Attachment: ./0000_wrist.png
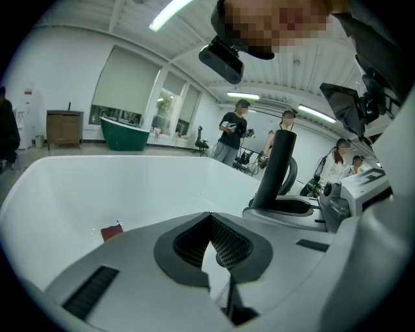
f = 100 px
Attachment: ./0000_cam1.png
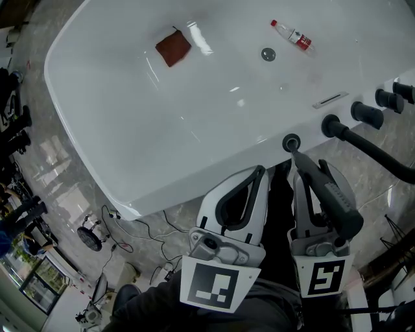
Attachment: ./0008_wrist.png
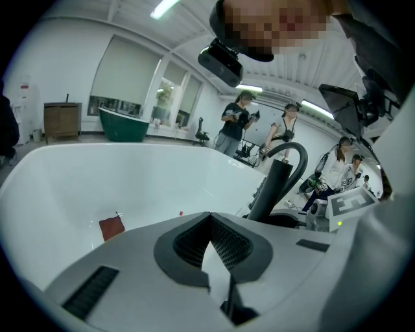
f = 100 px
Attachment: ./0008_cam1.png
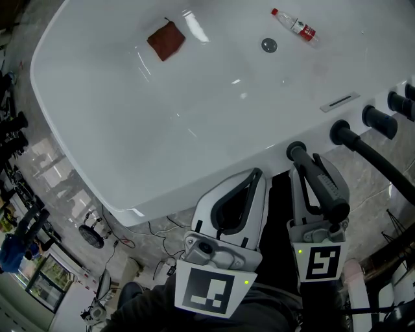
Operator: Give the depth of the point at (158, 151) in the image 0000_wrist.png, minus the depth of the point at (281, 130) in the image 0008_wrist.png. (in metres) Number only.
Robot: 1.58
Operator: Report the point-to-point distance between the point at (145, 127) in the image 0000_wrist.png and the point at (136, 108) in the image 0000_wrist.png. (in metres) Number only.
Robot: 0.60
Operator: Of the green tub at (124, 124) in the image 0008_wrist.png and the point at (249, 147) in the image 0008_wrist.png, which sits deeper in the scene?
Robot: point at (249, 147) in the image 0008_wrist.png
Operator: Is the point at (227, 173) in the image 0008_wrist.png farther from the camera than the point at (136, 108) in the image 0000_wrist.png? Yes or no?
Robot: no
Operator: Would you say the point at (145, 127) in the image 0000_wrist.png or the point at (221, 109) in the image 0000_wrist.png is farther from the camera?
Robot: point at (221, 109) in the image 0000_wrist.png
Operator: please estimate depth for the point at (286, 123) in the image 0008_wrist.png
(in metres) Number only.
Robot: 1.01
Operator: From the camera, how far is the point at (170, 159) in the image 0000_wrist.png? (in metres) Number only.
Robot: 0.73
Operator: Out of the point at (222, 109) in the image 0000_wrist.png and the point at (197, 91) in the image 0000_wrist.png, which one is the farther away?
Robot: point at (222, 109) in the image 0000_wrist.png
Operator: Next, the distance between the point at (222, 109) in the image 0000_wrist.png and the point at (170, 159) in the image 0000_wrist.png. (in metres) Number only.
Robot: 4.72
